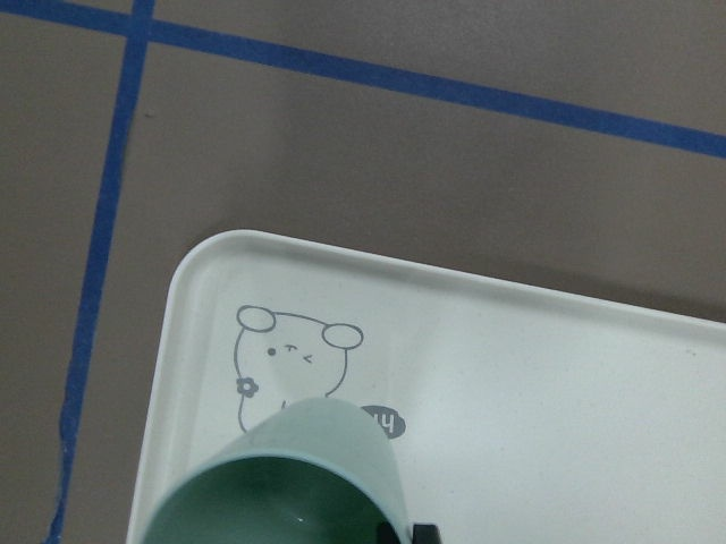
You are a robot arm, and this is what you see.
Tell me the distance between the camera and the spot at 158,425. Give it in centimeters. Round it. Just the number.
25

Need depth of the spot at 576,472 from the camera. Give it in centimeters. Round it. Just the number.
25

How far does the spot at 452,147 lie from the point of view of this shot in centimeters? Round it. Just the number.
24

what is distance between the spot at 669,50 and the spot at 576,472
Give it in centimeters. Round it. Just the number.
20

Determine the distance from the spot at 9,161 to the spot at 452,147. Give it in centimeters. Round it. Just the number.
21

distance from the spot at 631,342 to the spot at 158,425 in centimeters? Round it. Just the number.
23

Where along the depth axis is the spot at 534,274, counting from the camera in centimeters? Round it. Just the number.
25

